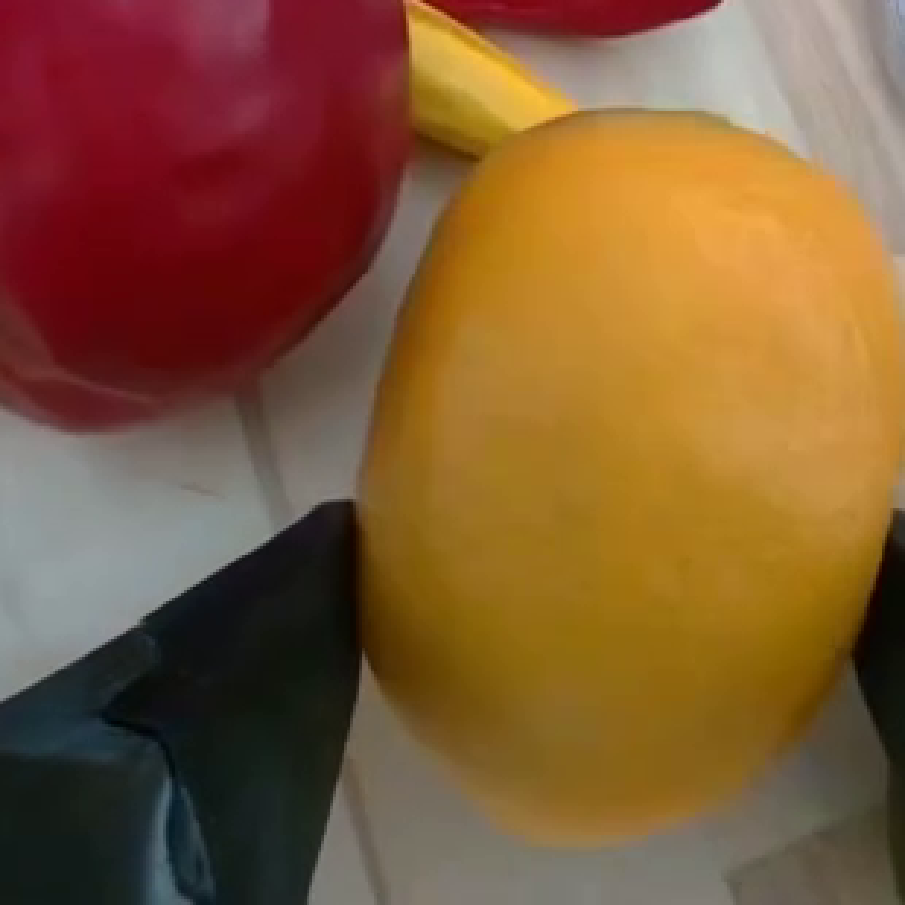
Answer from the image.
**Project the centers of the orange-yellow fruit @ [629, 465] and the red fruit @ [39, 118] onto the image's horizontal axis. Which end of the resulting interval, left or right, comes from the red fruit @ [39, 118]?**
Left.

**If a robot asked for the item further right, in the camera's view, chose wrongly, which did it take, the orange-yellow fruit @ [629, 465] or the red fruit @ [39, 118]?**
The red fruit.

